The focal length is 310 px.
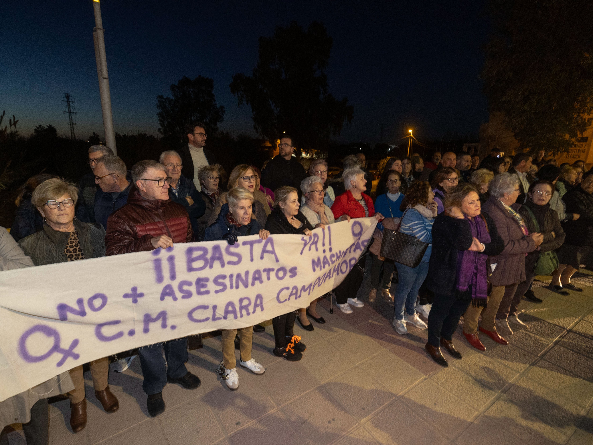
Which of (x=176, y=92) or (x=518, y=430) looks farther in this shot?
(x=176, y=92)

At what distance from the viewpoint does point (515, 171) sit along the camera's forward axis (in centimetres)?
557

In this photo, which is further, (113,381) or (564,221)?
(564,221)

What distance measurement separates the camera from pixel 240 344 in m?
2.95

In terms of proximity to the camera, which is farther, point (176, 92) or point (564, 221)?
point (176, 92)

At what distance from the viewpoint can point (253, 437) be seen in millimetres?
2334

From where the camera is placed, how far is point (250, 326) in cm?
294

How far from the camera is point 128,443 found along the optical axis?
2.25 meters

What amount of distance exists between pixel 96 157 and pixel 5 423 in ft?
8.11

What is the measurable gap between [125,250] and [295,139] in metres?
21.4

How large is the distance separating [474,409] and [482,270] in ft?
4.07

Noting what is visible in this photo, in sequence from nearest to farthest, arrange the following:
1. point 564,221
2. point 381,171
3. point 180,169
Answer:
point 180,169 < point 564,221 < point 381,171

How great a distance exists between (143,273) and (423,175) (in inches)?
226

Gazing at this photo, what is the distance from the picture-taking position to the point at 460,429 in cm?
246

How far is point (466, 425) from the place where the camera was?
8.18 ft

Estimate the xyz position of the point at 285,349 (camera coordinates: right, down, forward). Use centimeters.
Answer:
(-12, 134, 324)

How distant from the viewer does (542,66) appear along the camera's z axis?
11.5m

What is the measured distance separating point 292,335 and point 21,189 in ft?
9.80

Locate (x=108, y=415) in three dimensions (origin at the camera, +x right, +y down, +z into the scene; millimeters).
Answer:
(-1568, 1605, 2492)

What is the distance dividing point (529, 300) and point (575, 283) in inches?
53.7

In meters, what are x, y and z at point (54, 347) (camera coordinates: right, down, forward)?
(-1.64, 0.84, 2.02)

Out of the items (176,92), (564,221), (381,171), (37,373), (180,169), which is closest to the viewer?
(37,373)

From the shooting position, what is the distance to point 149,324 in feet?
7.72
